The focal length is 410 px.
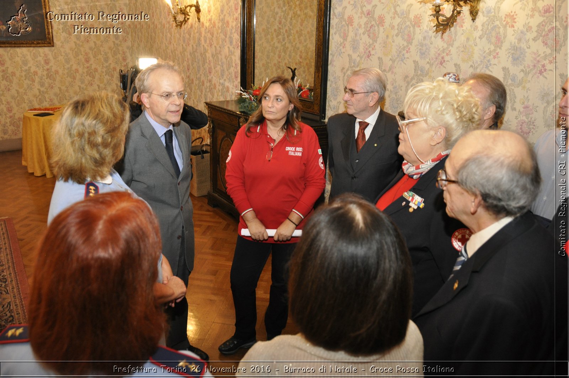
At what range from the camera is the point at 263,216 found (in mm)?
2668

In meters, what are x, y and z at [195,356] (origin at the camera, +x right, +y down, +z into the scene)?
(-0.24, 0.46, 1.12)

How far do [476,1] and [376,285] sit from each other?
2684mm

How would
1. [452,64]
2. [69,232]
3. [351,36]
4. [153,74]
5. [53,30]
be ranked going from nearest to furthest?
[69,232], [153,74], [452,64], [351,36], [53,30]

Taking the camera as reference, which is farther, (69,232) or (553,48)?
(553,48)

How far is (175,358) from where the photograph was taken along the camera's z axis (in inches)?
42.7

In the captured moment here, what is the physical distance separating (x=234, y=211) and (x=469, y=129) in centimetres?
350

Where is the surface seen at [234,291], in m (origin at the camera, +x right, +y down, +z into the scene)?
(-0.33, 0.67, 2.71)

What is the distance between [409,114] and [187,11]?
587cm

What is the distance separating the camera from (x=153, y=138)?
2318 mm

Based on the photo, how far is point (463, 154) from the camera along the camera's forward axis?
1.38 m

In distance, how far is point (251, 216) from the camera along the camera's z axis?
261 cm

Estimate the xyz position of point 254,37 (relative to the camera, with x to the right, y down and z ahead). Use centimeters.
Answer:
(-38, -194, 525)

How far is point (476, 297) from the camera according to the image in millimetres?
1235

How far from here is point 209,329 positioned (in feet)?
9.97

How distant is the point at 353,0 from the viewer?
12.6 ft

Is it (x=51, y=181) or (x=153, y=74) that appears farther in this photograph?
(x=51, y=181)

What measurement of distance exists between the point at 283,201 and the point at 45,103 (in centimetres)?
766

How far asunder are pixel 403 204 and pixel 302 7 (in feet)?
10.6

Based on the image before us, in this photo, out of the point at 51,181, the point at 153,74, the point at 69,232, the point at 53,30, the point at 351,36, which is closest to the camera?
the point at 69,232

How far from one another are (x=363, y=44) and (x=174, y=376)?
11.4 feet

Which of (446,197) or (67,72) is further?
(67,72)

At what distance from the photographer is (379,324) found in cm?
100
